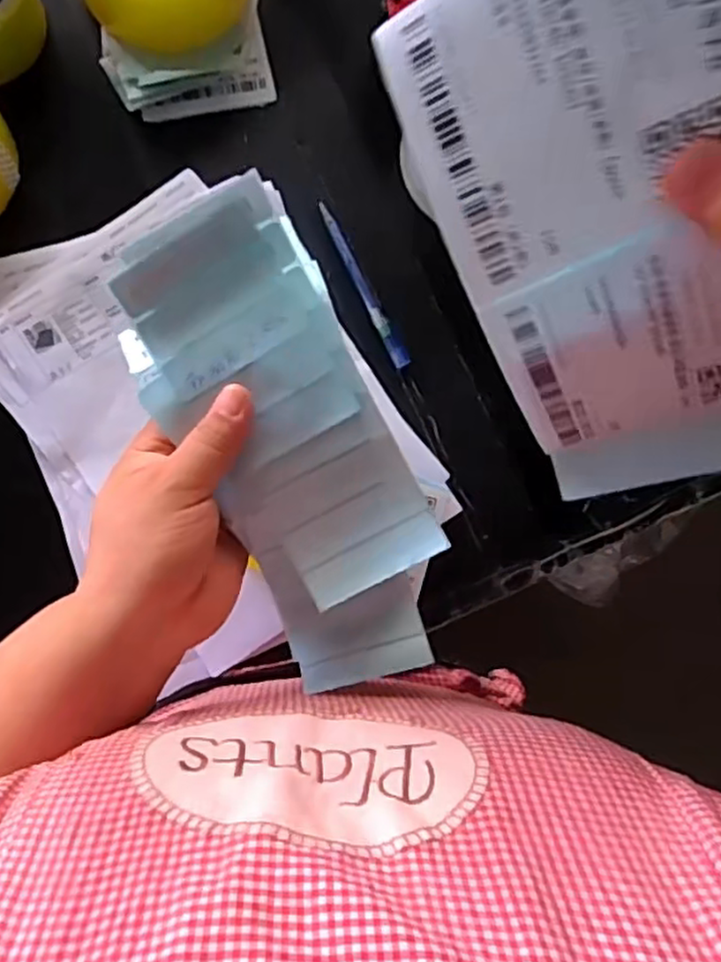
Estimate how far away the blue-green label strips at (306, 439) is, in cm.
34.6
